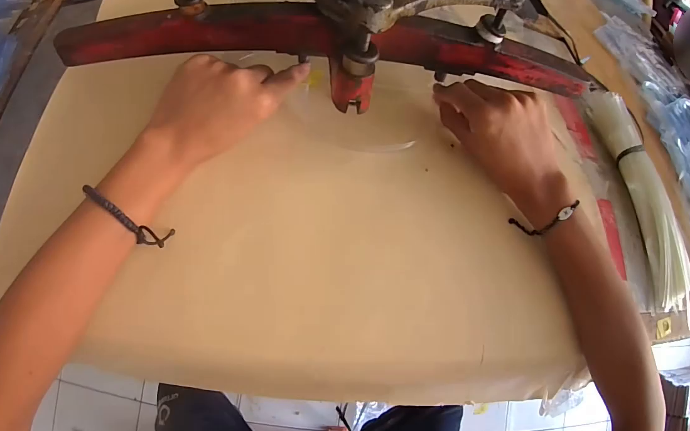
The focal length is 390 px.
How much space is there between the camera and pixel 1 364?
152 mm

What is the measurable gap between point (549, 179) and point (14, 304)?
0.41 metres

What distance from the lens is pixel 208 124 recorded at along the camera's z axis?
259 mm

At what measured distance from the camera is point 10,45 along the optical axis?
11.04 inches

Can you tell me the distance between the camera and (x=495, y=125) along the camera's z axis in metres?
0.27

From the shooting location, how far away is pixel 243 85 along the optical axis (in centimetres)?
25.2

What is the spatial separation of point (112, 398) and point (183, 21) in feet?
3.54

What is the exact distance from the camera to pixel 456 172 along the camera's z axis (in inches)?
13.16

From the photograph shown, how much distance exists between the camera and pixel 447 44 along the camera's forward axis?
0.937 feet

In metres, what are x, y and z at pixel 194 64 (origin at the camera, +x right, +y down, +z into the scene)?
(-0.102, -0.113, 0.250)

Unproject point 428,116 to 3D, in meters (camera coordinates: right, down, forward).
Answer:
(0.083, -0.094, 0.356)

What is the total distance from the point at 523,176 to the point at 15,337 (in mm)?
387

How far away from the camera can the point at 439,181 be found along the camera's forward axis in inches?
12.75

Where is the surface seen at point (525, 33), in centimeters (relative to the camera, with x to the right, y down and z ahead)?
(27.9, -26.0, 47.4)

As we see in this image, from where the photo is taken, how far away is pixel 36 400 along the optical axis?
6.72 inches
